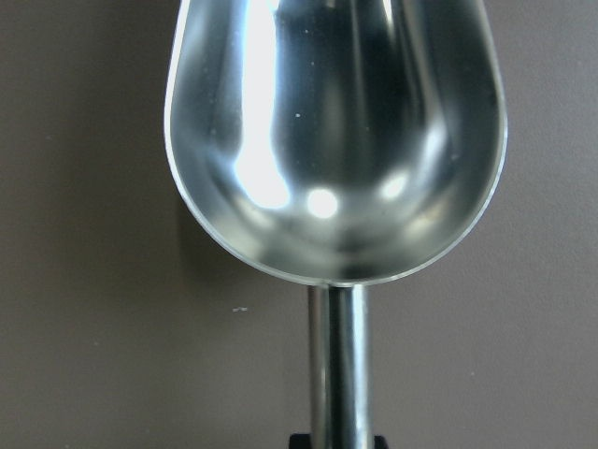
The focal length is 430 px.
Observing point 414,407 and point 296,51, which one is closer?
point 296,51

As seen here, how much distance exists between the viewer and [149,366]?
17.6cm

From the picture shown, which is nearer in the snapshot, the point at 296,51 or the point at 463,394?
the point at 296,51

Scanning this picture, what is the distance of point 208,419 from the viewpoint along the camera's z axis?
7.01 inches

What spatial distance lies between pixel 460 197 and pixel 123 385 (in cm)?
14.9

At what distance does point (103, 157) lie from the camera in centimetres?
16.7

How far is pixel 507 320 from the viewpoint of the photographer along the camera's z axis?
0.177 meters

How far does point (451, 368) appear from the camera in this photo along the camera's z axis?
0.584ft

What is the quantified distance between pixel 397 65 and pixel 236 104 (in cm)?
5.3

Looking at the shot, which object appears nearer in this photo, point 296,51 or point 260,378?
point 296,51

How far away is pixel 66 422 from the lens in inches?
6.98

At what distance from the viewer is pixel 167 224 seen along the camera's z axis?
170mm

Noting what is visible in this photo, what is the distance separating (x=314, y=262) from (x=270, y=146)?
0.132 feet

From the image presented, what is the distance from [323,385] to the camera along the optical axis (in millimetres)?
108

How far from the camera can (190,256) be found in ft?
0.563

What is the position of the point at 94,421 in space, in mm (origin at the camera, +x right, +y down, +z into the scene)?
(-85, 82, 178)

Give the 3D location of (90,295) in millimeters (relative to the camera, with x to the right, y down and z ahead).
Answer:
(-84, 29, 172)

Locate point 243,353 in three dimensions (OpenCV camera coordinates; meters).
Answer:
(-0.023, 0.053, 0.176)

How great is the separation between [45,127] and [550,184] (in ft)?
0.652

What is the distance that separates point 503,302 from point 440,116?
3.38 inches
